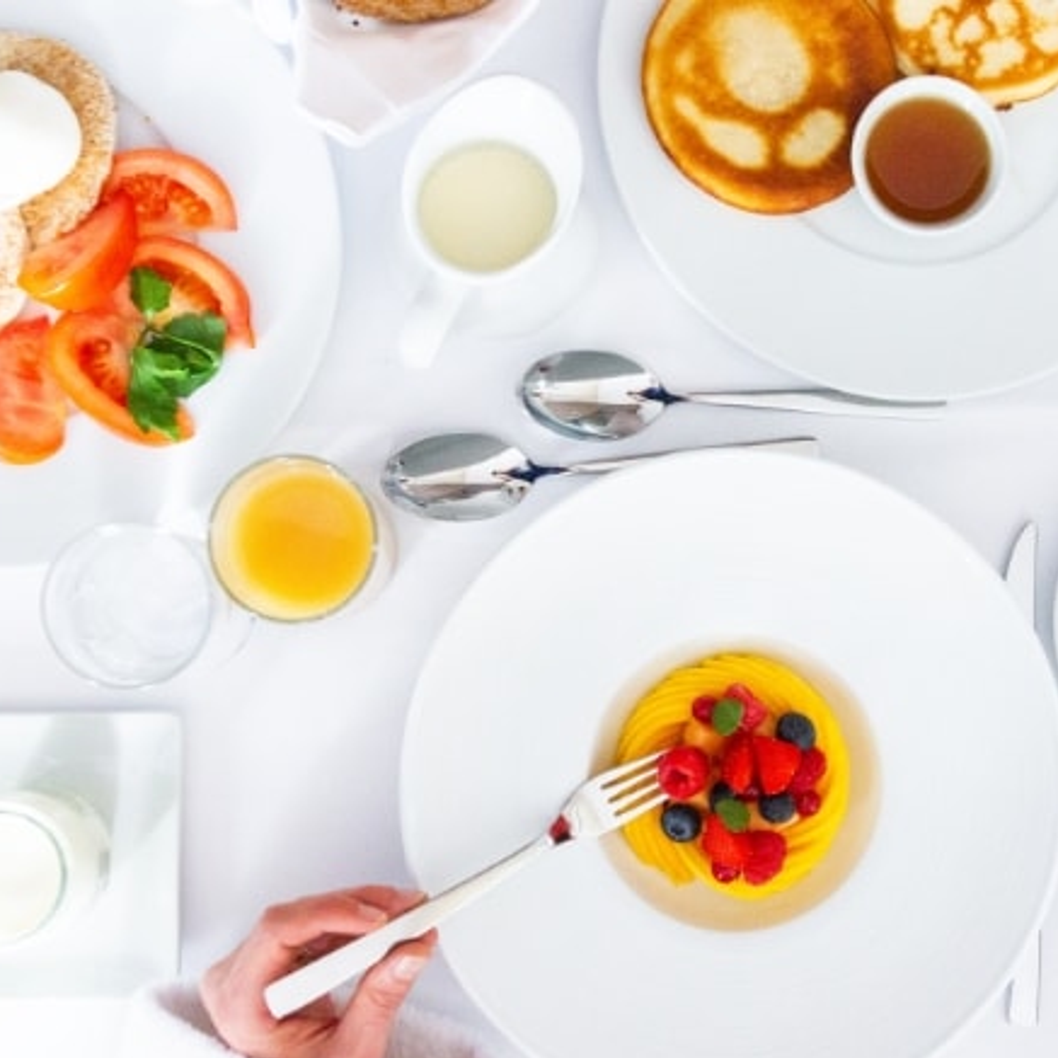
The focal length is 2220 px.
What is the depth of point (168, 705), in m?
0.963
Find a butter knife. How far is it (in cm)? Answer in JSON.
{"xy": [1030, 959], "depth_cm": 97.4}
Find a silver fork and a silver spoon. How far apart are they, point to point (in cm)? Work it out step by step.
Silver fork: at (412, 923), depth ~ 90.2 cm
Silver spoon: at (499, 473), depth ~ 96.1 cm
Difference across the image ~ 18.8 cm
Depth difference = 96.1 - 90.2 = 5.9 cm
Total distance = sqrt(difference across the image**2 + depth difference**2) = sqrt(18.8**2 + 5.9**2) = 19.7 cm
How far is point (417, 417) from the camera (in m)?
0.972
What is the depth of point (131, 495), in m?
0.945
